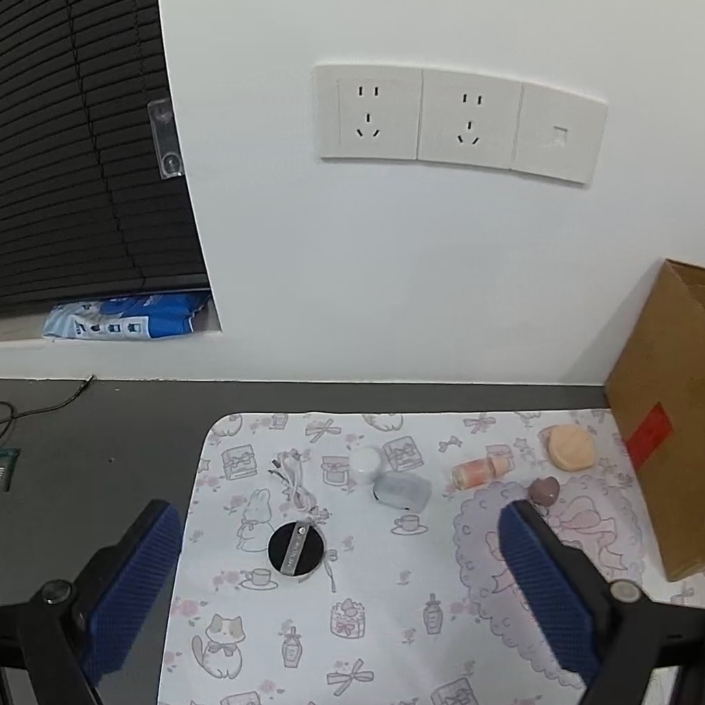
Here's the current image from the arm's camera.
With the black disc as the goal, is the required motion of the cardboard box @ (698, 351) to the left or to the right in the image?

Left

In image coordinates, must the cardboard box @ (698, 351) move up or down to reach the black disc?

Down

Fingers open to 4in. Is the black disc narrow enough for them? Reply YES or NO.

YES

